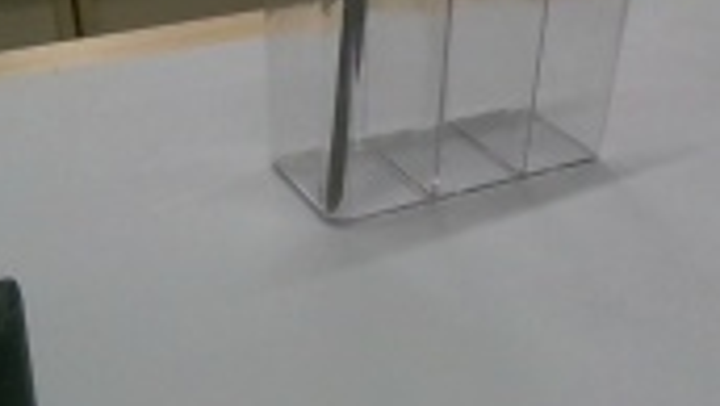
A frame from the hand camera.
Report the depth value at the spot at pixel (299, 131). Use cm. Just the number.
33.1
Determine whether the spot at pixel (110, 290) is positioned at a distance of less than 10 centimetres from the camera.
No.
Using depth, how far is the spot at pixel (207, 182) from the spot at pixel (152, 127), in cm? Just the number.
5.5
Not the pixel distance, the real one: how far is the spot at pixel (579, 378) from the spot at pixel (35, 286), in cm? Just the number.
17.2
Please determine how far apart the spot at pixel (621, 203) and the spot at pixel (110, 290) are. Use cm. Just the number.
19.1
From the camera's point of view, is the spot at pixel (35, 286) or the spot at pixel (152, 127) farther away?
spot at pixel (152, 127)
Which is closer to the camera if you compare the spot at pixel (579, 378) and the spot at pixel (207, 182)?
spot at pixel (579, 378)
